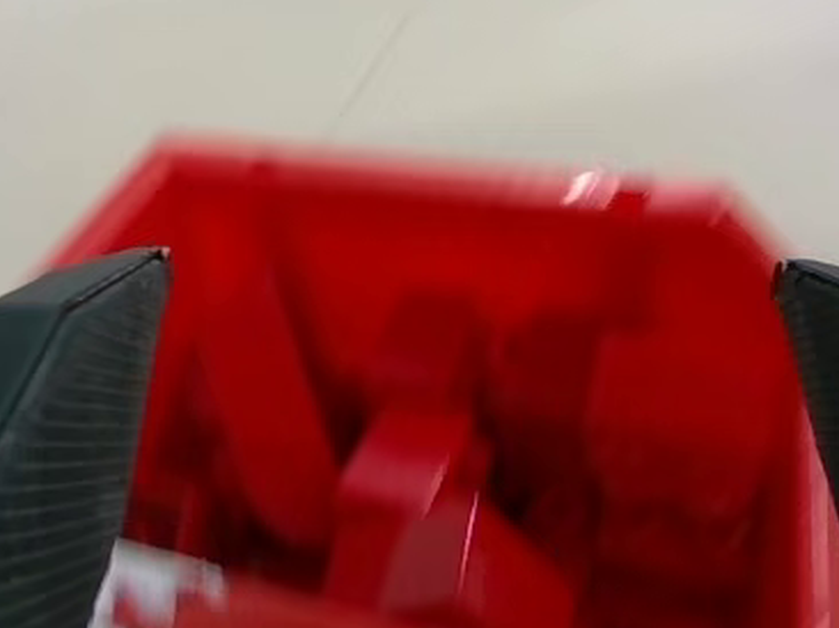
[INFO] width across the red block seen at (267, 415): 22 millimetres.
